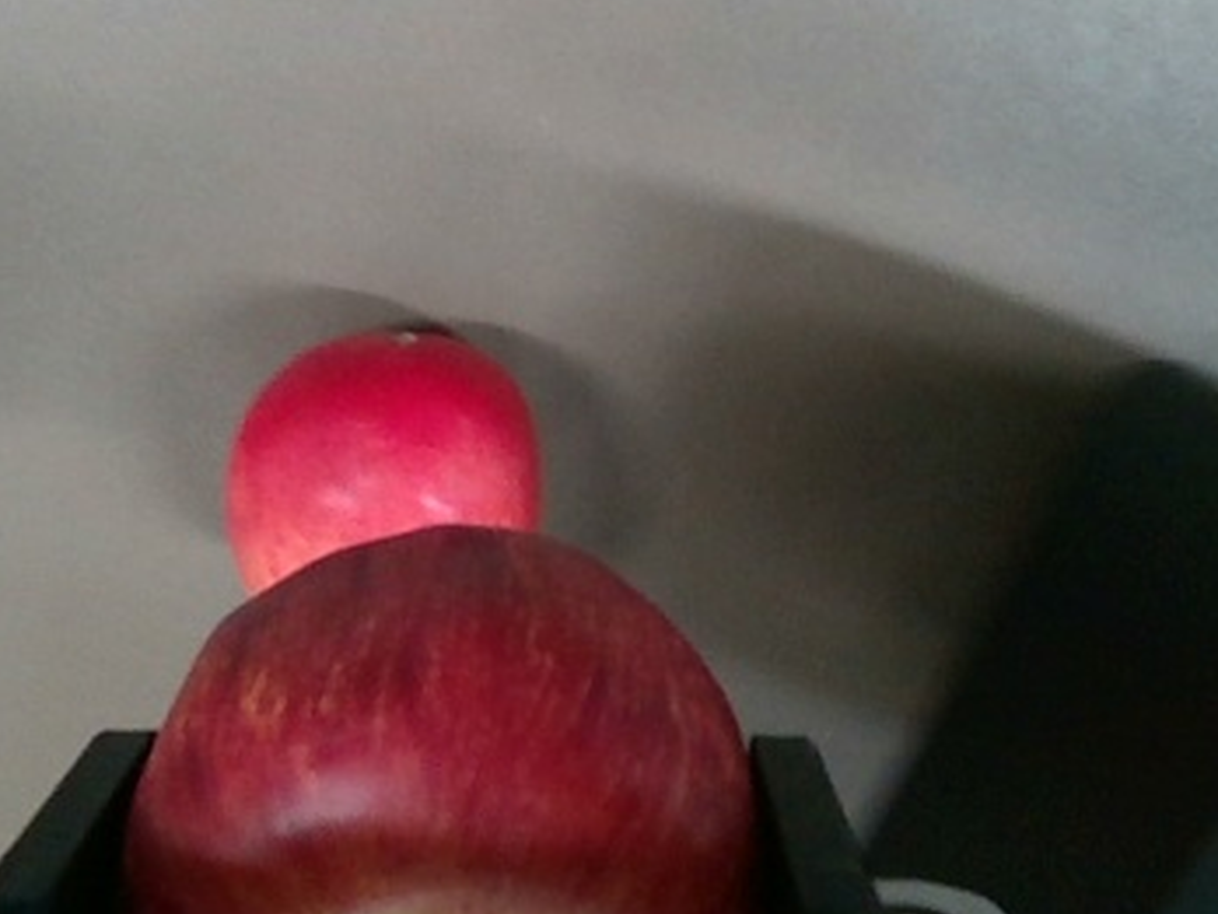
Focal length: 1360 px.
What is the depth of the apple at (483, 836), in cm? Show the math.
Physical size ~ 6.1 cm
Endpoints: (131, 836), (754, 836)
Size in pixels = 754 - 131 = 623 px
Distance from the camera = focal length * physical size / size in pixels = 1360 * 6.1 / 623 = 13.3 cm
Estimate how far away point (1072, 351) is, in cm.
36.0
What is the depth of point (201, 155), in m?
0.338
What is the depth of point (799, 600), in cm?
38.1
